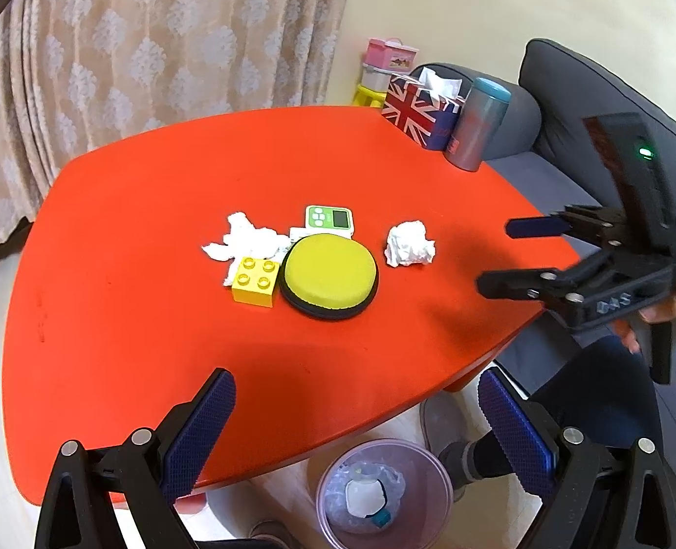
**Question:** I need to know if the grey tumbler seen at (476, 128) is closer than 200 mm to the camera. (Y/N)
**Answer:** N

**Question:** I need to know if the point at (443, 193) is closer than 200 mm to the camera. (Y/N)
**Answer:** N

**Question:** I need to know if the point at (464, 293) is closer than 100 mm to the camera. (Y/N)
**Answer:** N

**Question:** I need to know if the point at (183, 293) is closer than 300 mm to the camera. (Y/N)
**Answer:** Y

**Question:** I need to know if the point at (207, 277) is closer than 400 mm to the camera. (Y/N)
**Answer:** Y

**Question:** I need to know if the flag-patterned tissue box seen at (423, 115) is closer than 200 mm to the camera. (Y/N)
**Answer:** N

